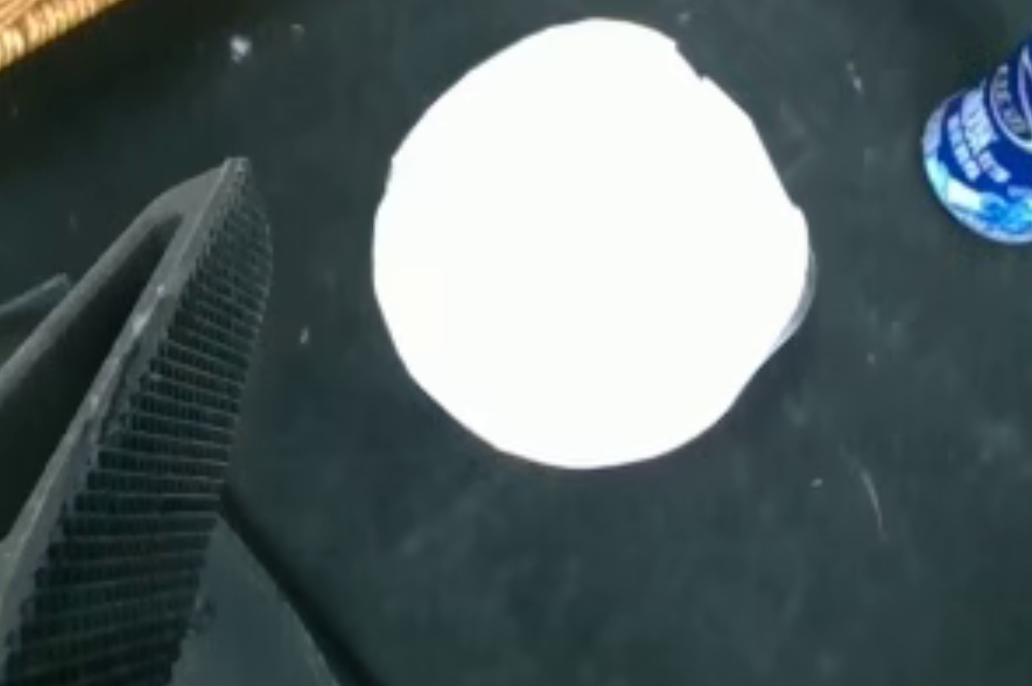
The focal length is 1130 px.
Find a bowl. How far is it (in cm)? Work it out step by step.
Position in the image: (592, 239)
Edge pixels: (436, 102), (735, 401)
Size in pixels = sqrt((735 - 436)**2 + (401 - 102)**2) = 423 px
Actual size ~ 10.2 cm
Depth = focal length * actual size / size in pixels = 1130 * 10.2 / 423 = 27.2 cm
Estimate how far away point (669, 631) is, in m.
0.260
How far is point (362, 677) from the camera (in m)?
0.241
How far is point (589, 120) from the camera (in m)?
0.273
